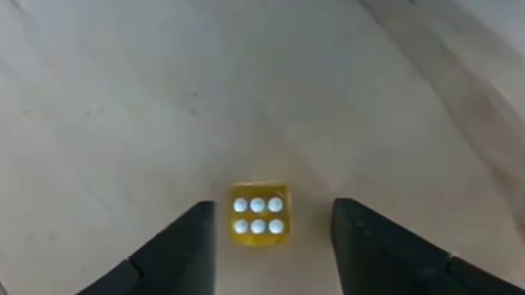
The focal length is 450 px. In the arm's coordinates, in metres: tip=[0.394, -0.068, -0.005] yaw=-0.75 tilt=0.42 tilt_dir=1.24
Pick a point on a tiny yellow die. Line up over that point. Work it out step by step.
Tiny yellow die: pixel (261, 214)
Spot straight below the gripper: (286, 224)
Offset right in the image ~ -0.006 m
Offset up in the image ~ 0.003 m
Image right, in the arm's axes = (cos(yaw), sin(yaw)) = (cos(-0.75), sin(-0.75)) = (0.732, -0.682)
Image up, in the arm's axes = (-sin(yaw), cos(yaw)) = (0.682, 0.732)
Move = offset right * image right + offset up * image up = -0.006 * (0.732, -0.682) + 0.003 * (0.682, 0.732) = (-0.002, 0.006) m
Target = tip + move = (0.394, -0.068) + (-0.002, 0.006) = (0.392, -0.062) m
Length of the move = sqrt((-0.002)**2 + 0.006**2) = 0.006 m
Lined up before the move (within 0.02 m)? 0.006 < 0.02, so yes
